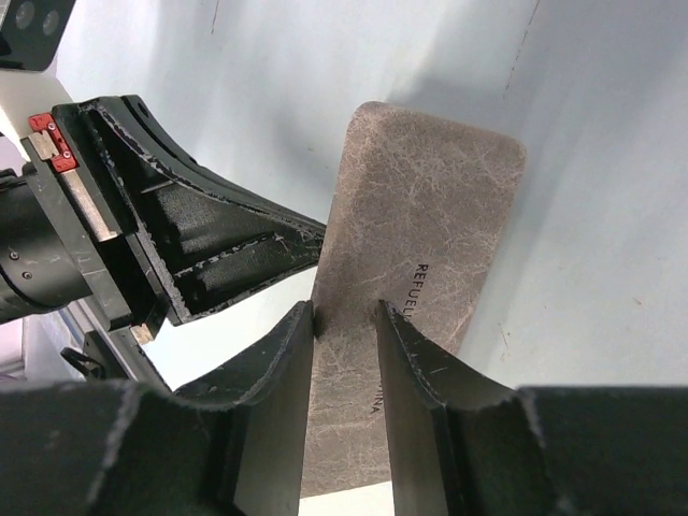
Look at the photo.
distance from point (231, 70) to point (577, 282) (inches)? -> That's roughly 9.9 inches.
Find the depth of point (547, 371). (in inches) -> 7.3 inches or so.
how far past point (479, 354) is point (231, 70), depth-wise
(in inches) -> by 3.3 inches
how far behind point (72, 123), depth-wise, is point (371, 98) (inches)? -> 2.8 inches.
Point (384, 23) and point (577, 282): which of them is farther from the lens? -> Point (384, 23), I'd say.
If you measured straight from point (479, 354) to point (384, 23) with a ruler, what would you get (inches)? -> I'd say 6.8 inches.
